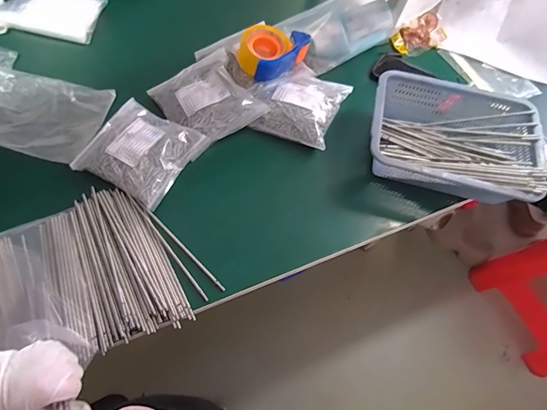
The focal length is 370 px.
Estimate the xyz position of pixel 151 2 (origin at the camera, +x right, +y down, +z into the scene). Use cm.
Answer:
(-31.4, -52.4, 94.6)

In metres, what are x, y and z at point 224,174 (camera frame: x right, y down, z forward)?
(-0.097, -0.060, 0.738)

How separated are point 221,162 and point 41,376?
18.53 inches

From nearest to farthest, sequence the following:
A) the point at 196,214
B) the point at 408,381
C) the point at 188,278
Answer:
the point at 188,278, the point at 196,214, the point at 408,381

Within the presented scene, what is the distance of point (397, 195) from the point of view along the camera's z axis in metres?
0.74

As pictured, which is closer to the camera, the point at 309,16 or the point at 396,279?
the point at 309,16

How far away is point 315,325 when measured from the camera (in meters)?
1.33

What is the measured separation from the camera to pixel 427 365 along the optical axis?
50.30 inches

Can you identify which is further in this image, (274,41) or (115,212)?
(274,41)

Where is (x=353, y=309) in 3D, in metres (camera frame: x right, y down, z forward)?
(0.278, 0.367, 1.333)

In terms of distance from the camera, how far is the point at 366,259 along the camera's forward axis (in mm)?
1414

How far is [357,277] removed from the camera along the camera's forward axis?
4.551 feet

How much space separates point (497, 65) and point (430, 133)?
12.82 inches

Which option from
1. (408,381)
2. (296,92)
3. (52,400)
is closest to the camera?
(52,400)

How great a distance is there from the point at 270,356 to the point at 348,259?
1.467ft

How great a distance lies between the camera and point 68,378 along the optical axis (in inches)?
16.29

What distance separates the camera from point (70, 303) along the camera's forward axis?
56.3 cm

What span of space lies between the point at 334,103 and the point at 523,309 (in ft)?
3.38

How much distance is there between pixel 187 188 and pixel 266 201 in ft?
0.51

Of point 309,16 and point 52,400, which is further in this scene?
point 309,16

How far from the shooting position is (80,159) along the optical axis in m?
0.67

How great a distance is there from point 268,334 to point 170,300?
2.630 feet

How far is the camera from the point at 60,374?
1.341 feet
